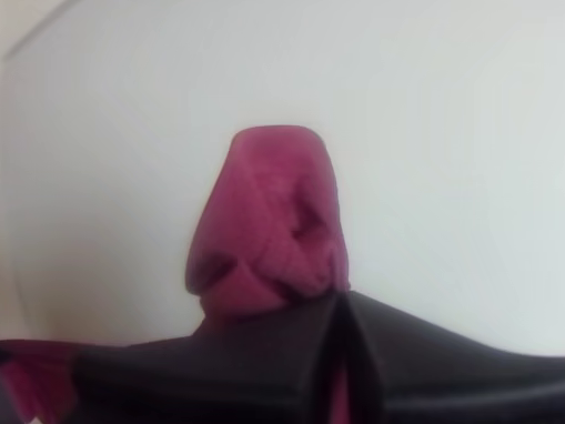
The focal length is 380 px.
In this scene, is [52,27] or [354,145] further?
[52,27]

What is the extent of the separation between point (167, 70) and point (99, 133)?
198mm

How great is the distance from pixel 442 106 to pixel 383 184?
0.133 metres

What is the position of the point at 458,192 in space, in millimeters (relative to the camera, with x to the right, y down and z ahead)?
(228, -25, 458)

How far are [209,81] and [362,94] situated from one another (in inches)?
9.73

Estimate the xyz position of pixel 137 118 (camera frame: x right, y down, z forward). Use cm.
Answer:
(-26.6, -16.4, 64.0)

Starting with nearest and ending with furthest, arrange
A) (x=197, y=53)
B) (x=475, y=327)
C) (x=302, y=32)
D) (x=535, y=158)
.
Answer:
(x=535, y=158), (x=475, y=327), (x=302, y=32), (x=197, y=53)

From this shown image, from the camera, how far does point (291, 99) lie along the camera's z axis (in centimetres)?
53.0

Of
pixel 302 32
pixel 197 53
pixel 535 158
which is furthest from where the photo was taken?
pixel 197 53

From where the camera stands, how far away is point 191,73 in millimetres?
590

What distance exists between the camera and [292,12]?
20.40 inches

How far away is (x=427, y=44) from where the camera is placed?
0.452 meters

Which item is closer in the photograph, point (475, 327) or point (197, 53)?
point (475, 327)

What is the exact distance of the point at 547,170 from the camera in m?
0.409

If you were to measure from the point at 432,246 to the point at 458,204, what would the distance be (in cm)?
6.7

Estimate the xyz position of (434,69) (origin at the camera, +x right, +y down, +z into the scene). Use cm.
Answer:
(19.7, -19.1, 45.3)

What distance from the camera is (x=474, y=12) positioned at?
1.383ft

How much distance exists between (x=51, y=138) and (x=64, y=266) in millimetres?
289

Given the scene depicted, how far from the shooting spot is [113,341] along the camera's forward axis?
0.726 meters

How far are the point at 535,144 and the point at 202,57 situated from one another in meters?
0.519

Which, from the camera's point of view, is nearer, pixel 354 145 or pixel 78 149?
pixel 354 145

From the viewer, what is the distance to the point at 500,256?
44.4cm

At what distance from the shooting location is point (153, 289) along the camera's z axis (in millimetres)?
659
